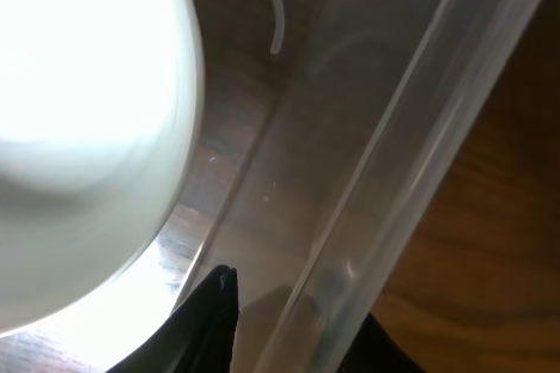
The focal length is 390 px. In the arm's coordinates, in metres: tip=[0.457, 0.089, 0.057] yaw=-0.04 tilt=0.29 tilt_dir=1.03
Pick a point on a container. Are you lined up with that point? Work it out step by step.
Container: pixel (361, 32)
Where the gripper would land: (249, 215)
Gap right in the picture ≈ 0.042 m
Gap up in the picture ≈ 0.072 m
Picture right, in the arm's axes = (cos(yaw), sin(yaw)) = (cos(-0.04), sin(-0.04)) = (0.999, -0.040)
Picture up, in the arm's axes = (-sin(yaw), cos(yaw)) = (0.040, 0.999)
Move = gap right × picture right + gap up × picture up = 0.042 × (0.999, -0.040) + 0.072 × (0.040, 0.999) = (0.045, 0.070) m
New position = tip + move = (0.457, 0.089) + (0.045, 0.070) = (0.502, 0.159) m
Length of the move = √(0.045² + 0.070²) = 0.083 m
Lined up (within 0.02 m)? 0.083 ≥ 0.02, so no
